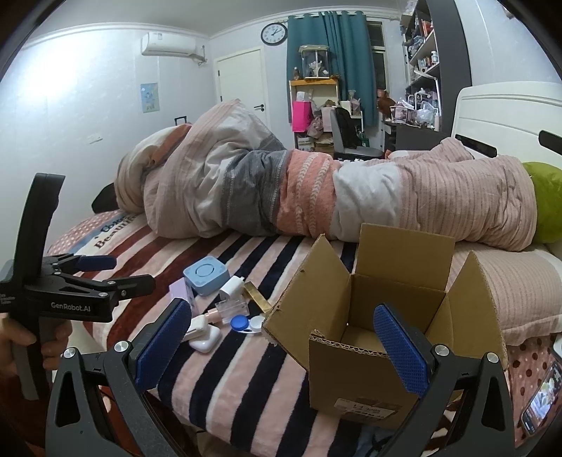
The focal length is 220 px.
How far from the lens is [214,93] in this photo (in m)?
2.86

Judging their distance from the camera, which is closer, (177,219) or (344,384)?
(344,384)

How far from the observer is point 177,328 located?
0.291 ft

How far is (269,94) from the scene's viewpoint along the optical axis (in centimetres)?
268.8

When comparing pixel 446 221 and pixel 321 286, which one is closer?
pixel 321 286

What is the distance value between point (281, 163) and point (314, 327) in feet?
1.32

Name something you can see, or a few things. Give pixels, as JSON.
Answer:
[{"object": "phone", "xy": [540, 397]}]

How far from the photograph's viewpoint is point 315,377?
15.2 cm

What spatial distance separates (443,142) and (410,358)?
2.499ft

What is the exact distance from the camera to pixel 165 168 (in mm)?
484

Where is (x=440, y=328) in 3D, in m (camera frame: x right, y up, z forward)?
(0.198, -0.109, 0.196)

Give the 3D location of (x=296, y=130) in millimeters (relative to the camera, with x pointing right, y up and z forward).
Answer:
(203, 1384, 2487)

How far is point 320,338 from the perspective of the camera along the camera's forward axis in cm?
12.5

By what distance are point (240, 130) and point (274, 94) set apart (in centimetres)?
284.2

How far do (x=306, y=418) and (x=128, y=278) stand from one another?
25.6cm

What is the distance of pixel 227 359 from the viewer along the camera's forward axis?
0.28 metres

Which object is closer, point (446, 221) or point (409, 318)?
point (409, 318)

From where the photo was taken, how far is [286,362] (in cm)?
27.5
